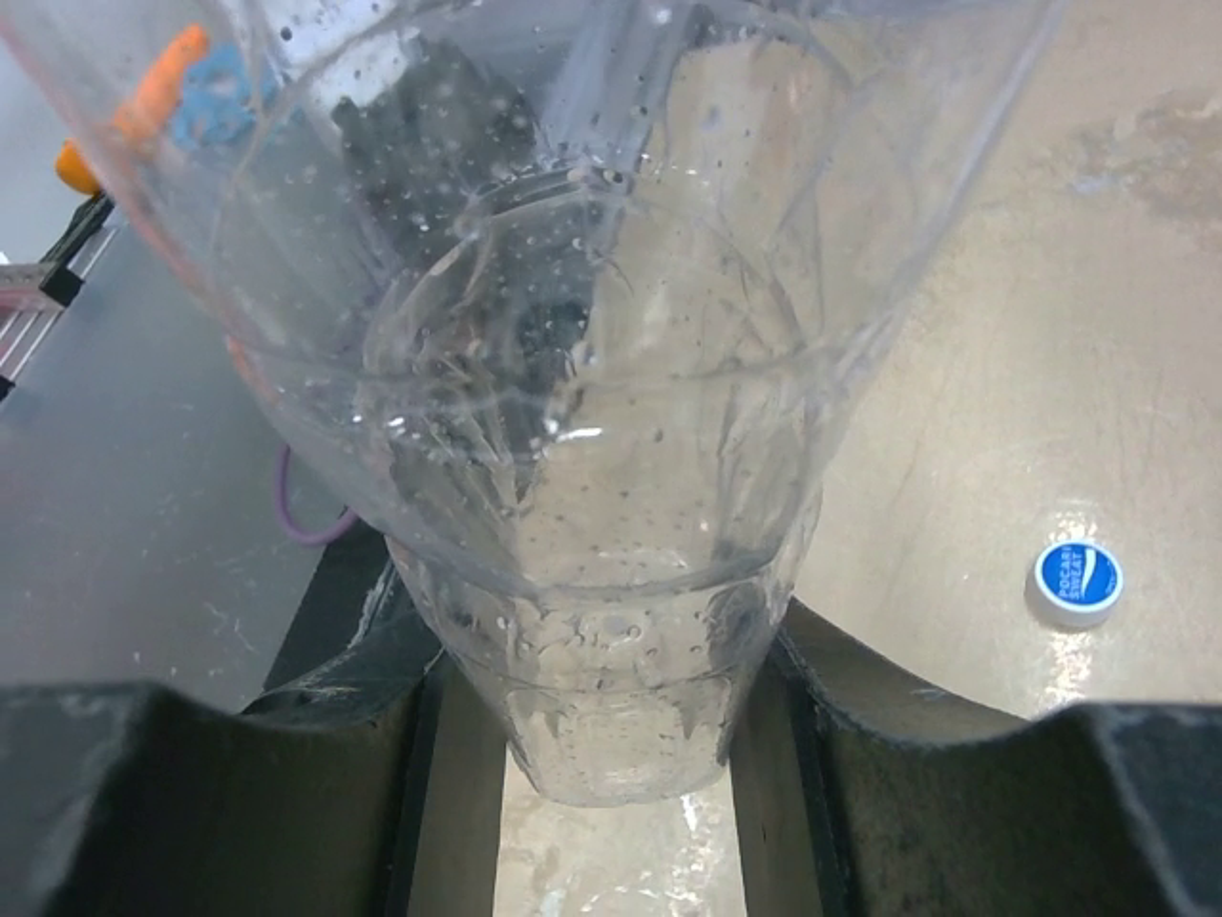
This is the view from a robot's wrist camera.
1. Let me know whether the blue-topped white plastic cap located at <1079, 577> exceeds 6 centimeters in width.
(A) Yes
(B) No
B
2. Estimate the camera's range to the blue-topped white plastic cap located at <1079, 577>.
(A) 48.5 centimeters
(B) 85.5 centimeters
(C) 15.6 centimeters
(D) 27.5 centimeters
D
